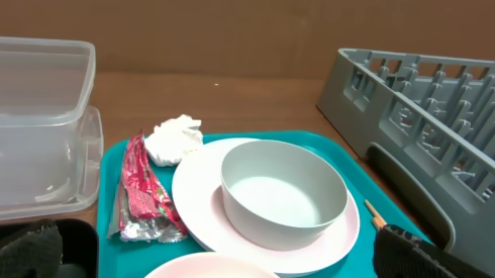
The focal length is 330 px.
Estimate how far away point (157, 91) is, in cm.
54.6
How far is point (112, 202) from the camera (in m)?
0.309
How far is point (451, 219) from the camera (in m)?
0.319
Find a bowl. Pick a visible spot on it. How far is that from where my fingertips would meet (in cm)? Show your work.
Where the fingertips would meet: at (215, 237), depth ≈ 9.5 cm
Bowl: at (284, 187), depth ≈ 36.1 cm
Ahead = object depth - fingertip depth = 36.1 - 9.5 = 26.6 cm
Right of the fingertips ≈ 7.2 cm
Down from the fingertips ≈ 3.9 cm
Distance = √(ahead² + right² + down²) = √(26.6² + 7.2² + 3.9²) = 27.8 cm
